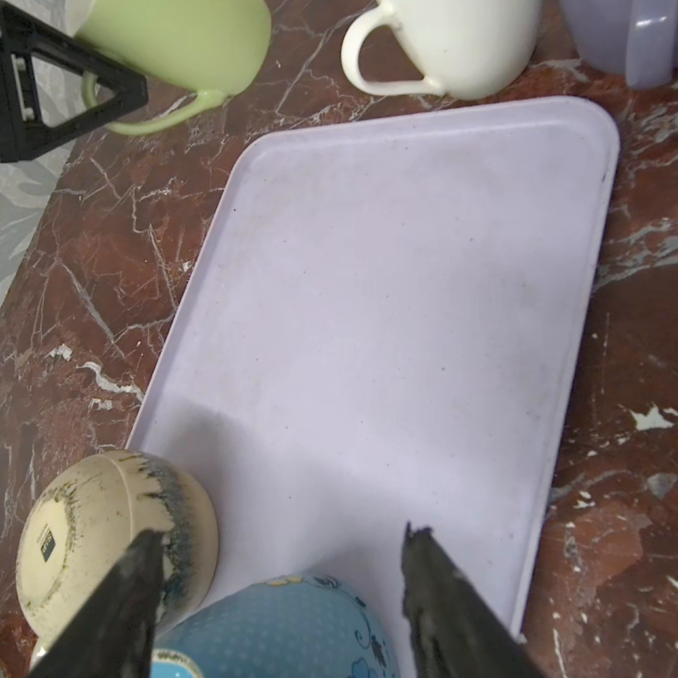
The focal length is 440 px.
Would a small move of the gripper to the camera's left take it farther from the green mug near x=164, y=4?
no
In the horizontal range covered by the blue mug near x=295, y=631 and the green mug near x=164, y=4, is the blue mug near x=295, y=631 at the left or right end?
right
